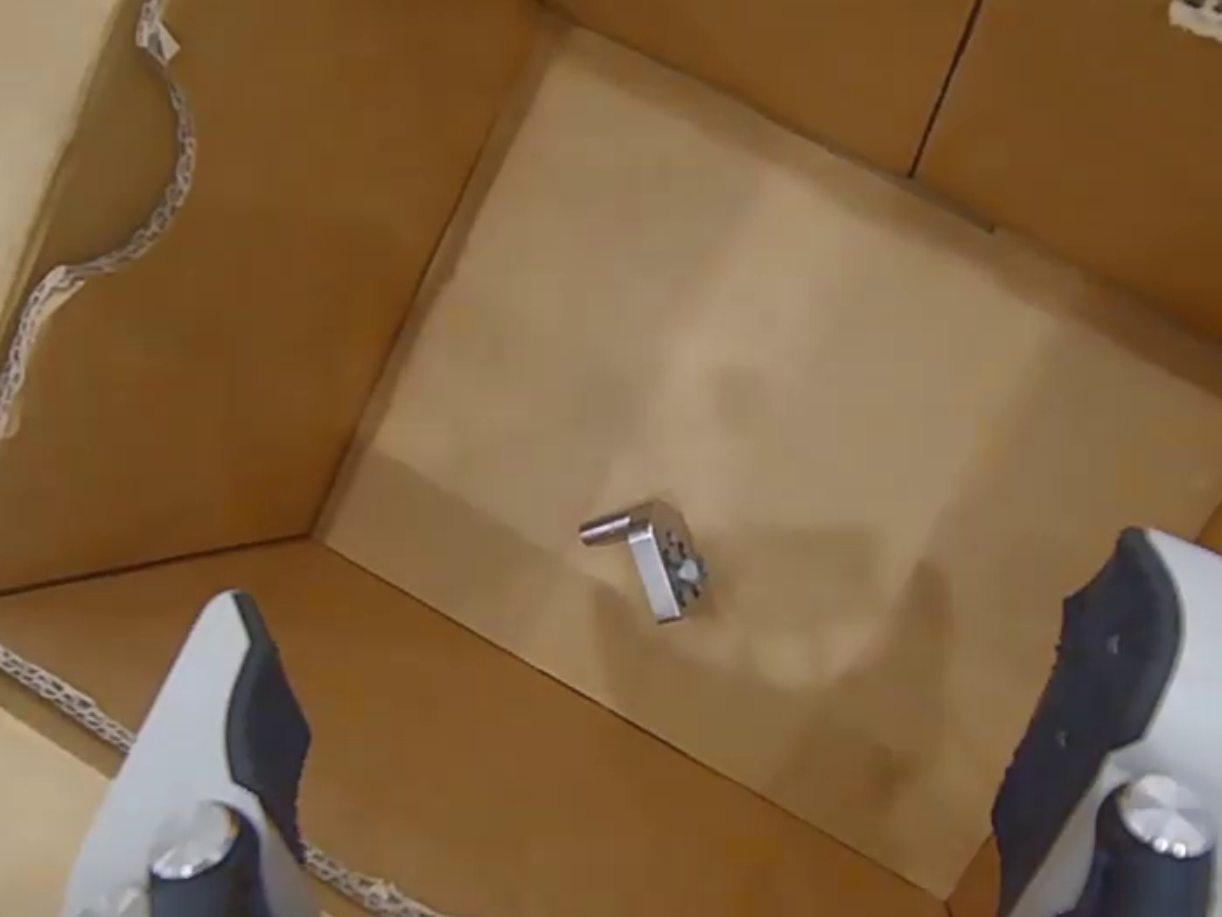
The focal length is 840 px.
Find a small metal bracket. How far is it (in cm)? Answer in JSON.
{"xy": [667, 563], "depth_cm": 28.9}
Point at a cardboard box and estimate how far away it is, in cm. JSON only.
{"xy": [372, 133], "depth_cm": 23.7}
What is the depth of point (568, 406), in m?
0.307
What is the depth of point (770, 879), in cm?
26.6
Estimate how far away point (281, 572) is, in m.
0.284
